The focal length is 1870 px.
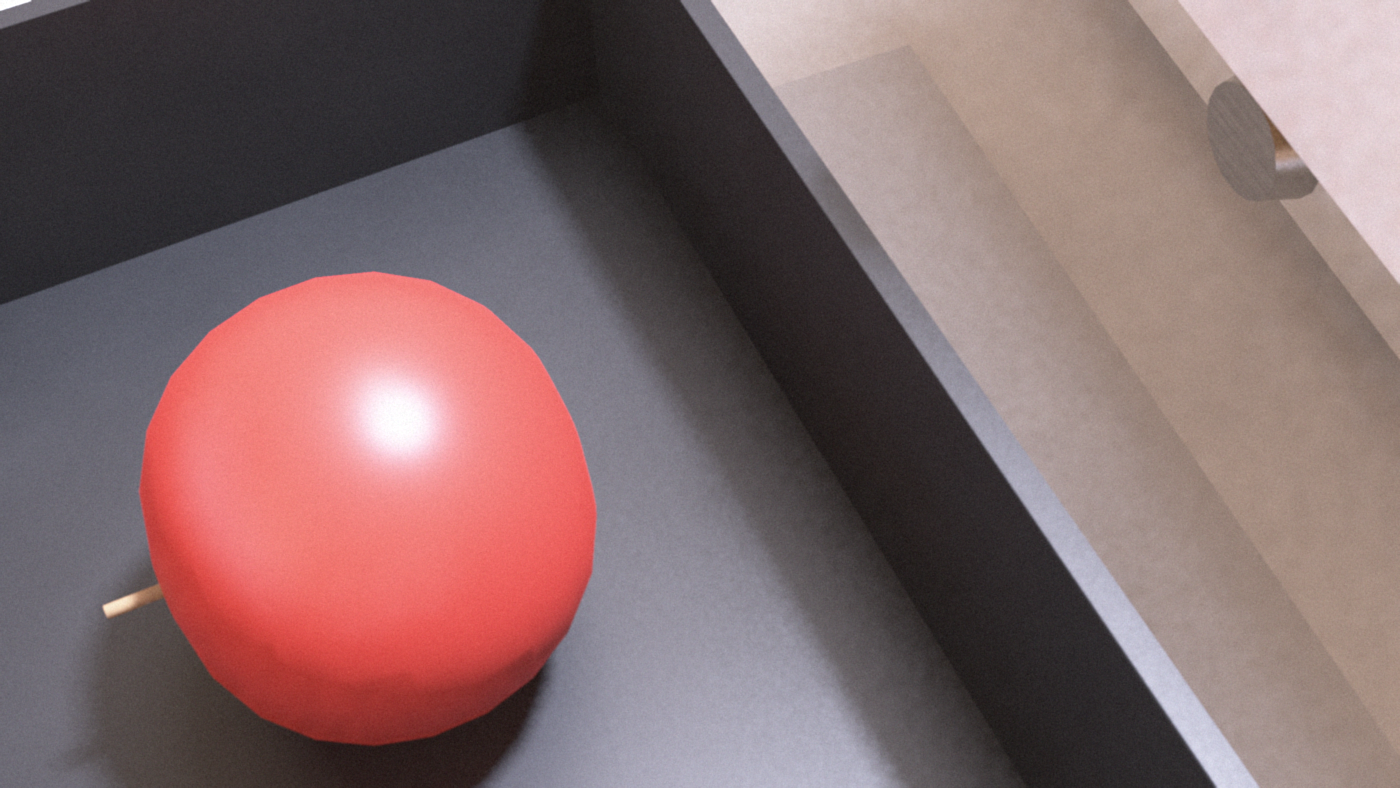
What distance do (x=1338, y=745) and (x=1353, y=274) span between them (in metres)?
0.10

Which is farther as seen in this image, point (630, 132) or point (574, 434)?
point (630, 132)

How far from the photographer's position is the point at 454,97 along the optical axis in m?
0.42

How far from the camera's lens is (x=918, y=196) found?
425 mm

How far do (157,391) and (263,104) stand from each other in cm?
6.5

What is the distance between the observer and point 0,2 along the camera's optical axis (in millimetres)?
472

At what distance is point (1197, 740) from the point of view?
0.872 feet

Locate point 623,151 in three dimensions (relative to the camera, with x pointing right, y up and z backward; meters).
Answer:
(-0.018, 0.056, -0.433)

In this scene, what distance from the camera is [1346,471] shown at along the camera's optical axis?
14.98 inches

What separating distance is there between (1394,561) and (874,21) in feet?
0.60

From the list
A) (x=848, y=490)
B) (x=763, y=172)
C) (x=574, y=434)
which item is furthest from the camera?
(x=848, y=490)

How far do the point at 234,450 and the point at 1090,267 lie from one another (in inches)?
8.00

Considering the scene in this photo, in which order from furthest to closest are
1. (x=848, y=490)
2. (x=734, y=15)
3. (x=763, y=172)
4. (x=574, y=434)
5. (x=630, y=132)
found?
(x=734, y=15) > (x=630, y=132) > (x=848, y=490) > (x=763, y=172) > (x=574, y=434)

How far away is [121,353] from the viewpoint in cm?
40.2

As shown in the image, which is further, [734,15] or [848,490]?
[734,15]

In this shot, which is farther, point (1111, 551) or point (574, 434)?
point (1111, 551)

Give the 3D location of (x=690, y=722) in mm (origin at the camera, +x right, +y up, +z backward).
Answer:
(-2, -61, -348)

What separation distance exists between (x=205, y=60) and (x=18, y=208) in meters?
0.05

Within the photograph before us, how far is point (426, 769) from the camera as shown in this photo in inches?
13.54

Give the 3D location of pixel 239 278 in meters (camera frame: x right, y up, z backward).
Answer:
(-0.102, 0.026, -0.414)

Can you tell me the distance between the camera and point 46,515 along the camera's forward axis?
0.38 meters

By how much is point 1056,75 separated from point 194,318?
209 millimetres

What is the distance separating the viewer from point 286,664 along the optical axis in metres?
0.30
